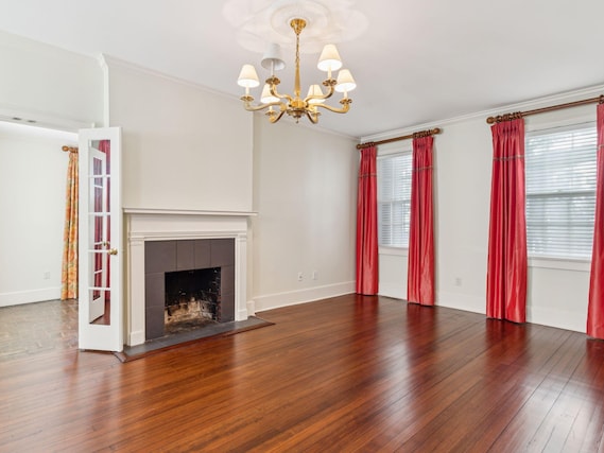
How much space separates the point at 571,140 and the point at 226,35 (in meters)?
4.04

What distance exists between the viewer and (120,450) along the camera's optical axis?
1.85m

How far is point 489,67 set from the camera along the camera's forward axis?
3431mm

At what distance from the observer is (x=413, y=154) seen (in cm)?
545

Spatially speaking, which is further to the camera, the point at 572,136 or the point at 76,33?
the point at 572,136

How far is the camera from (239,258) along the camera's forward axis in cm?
431

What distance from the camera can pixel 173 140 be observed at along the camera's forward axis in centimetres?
370

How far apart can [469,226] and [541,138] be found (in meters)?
1.39

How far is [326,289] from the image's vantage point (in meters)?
5.74

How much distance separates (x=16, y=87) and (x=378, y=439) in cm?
395

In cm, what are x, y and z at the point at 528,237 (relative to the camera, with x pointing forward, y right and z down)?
(442, 285, 13)

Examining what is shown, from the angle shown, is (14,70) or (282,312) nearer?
(14,70)

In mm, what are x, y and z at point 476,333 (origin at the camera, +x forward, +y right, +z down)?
(3932, 1959, 1208)

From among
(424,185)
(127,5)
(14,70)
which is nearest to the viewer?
(127,5)

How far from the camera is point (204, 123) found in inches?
156

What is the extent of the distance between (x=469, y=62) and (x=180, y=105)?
296 centimetres

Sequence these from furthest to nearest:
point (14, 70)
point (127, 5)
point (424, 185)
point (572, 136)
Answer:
point (424, 185), point (572, 136), point (14, 70), point (127, 5)

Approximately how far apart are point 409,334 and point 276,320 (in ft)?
5.22

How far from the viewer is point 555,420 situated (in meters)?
2.20

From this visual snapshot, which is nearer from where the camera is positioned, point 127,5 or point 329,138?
point 127,5

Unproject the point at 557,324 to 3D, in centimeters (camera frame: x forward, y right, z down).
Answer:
(416, 304, 116)

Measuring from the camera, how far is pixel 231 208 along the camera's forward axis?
424 cm

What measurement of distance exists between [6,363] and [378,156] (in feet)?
17.9
